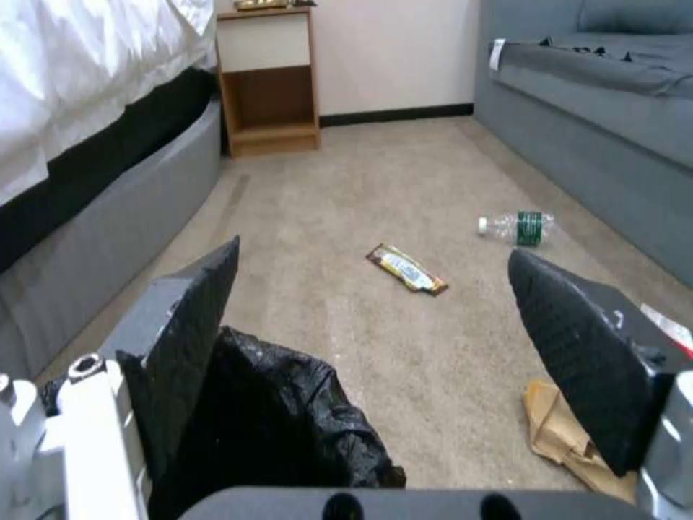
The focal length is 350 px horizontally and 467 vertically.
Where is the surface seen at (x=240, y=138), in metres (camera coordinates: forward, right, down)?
(1.549, -0.468, -0.397)

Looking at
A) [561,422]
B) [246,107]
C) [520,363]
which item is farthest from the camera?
[246,107]

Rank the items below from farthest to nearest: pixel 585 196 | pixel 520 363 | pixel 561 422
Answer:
pixel 585 196
pixel 520 363
pixel 561 422

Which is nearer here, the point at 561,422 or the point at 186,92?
the point at 561,422

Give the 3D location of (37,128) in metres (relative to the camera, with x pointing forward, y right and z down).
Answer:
(0.519, -0.461, -0.146)

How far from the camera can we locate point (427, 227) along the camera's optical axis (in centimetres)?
99.5

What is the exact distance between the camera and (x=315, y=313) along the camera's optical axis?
0.747 meters

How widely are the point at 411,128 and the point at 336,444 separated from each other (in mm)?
1681

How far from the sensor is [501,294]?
762 millimetres

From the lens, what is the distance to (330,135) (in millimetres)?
1723

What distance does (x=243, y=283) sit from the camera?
0.842 m

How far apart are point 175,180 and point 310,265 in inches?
18.49

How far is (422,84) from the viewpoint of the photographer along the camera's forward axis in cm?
181.3

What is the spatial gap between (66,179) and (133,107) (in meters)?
0.291

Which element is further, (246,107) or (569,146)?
(246,107)

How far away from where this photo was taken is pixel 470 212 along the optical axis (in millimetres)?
1050

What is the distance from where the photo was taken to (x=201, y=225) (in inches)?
42.12

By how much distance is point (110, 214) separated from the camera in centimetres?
78.9

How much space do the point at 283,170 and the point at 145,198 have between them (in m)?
0.581

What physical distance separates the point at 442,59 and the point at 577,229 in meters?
1.097

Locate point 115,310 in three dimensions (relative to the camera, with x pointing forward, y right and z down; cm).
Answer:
(78.1, -51.6, 8.8)

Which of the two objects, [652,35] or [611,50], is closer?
[611,50]

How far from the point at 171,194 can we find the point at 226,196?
9.65 inches
